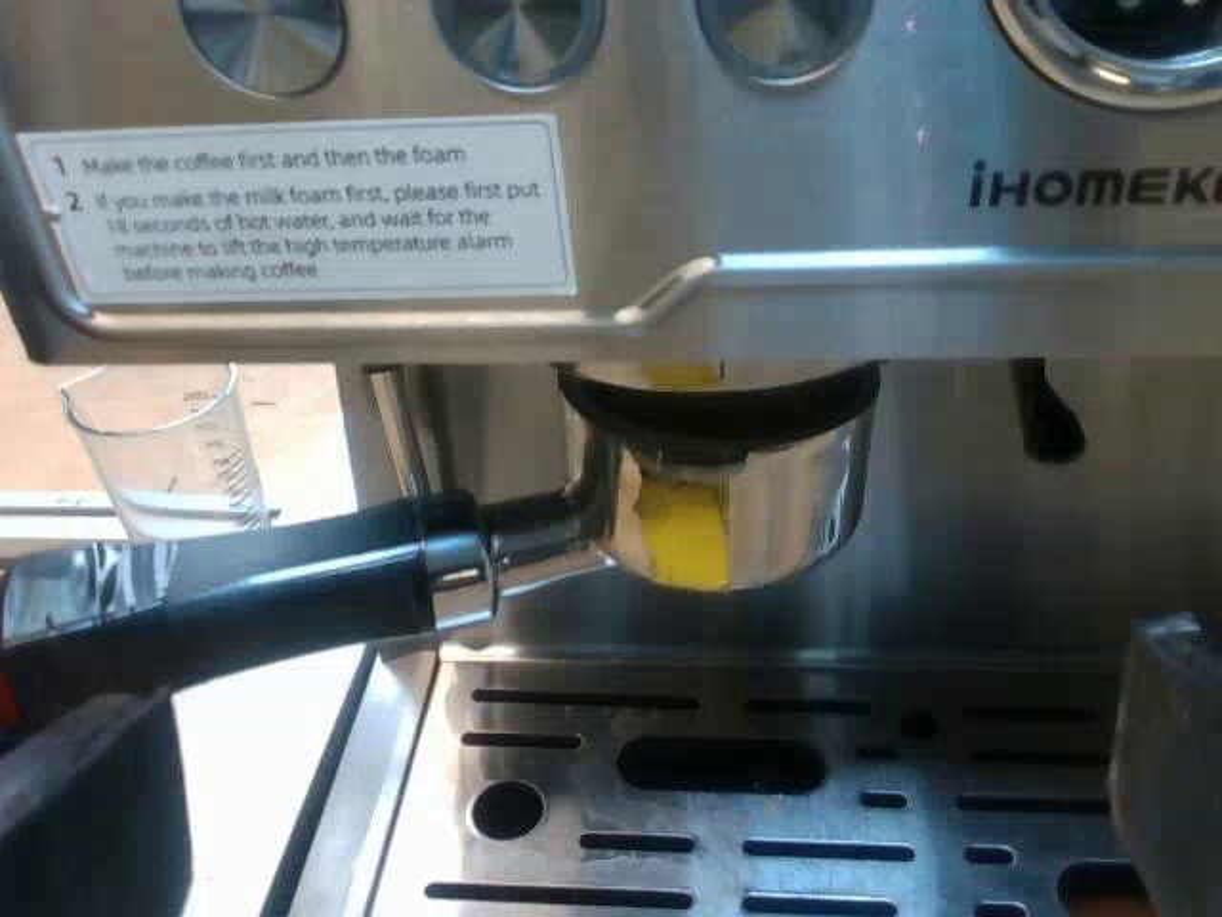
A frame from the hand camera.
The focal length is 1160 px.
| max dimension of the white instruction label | 2.7 in |
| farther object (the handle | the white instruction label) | the handle |
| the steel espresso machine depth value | 6.0 in |
